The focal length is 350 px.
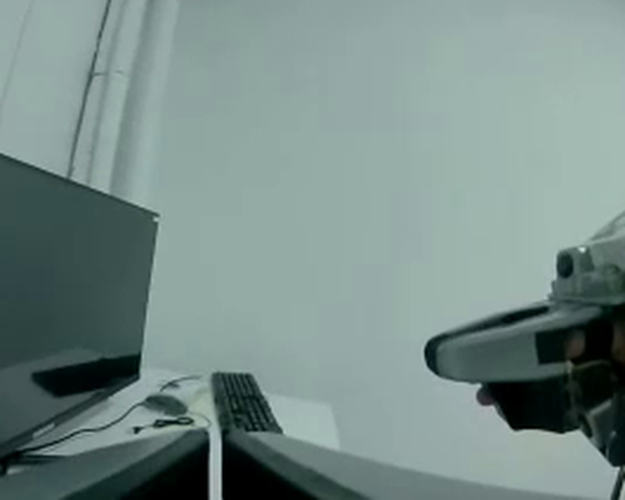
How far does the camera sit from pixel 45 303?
1.220ft

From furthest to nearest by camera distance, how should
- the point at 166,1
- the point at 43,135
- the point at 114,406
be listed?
the point at 166,1
the point at 114,406
the point at 43,135

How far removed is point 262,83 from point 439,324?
0.98 m

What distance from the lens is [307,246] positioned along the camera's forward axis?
1.14 meters

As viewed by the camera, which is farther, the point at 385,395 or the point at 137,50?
the point at 385,395

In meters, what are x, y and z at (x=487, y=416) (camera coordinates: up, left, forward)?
(-0.573, -0.642, 1.205)

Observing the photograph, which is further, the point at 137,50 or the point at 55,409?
the point at 137,50

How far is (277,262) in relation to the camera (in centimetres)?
112.7

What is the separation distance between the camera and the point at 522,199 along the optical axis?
123.5 centimetres

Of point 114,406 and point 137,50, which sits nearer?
point 114,406

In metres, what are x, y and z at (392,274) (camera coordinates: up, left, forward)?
(-0.078, -0.258, 1.172)

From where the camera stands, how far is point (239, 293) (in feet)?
3.64

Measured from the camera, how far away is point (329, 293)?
1146 millimetres

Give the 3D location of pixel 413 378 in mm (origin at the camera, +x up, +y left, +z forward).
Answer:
(-419, -347, 1173)

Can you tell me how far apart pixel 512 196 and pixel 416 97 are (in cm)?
47.1

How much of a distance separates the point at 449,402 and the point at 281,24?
4.632 feet

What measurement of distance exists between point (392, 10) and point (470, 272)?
3.115 feet

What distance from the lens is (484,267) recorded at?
121.2cm

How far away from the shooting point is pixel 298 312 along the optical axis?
113.3cm

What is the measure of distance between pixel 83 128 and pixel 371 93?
90.2cm

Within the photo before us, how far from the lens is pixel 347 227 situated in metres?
1.16

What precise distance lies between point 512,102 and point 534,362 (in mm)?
1353

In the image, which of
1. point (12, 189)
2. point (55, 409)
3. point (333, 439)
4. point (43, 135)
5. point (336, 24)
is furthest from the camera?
point (336, 24)
